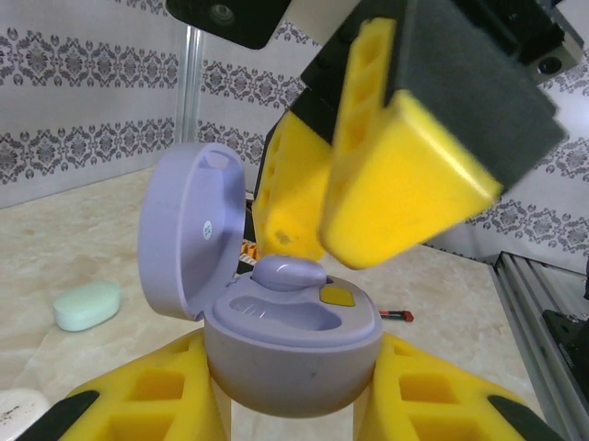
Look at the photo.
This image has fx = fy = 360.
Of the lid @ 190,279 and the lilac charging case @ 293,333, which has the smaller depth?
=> The lilac charging case.
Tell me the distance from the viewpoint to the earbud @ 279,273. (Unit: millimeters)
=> 96 millimeters.
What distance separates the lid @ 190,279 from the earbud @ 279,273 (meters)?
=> 0.02 meters.
